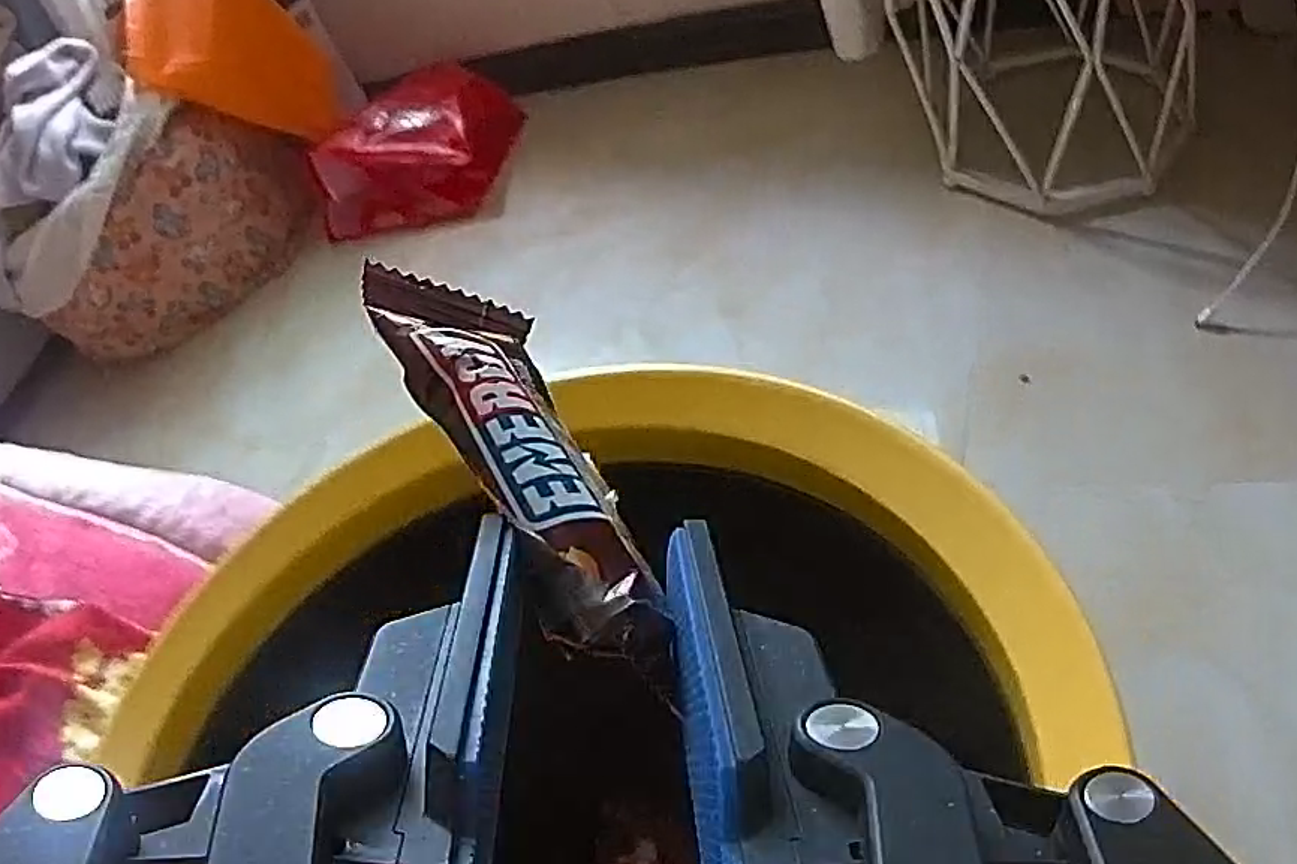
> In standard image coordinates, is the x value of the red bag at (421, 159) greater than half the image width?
no
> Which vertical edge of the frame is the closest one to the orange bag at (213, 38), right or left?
left
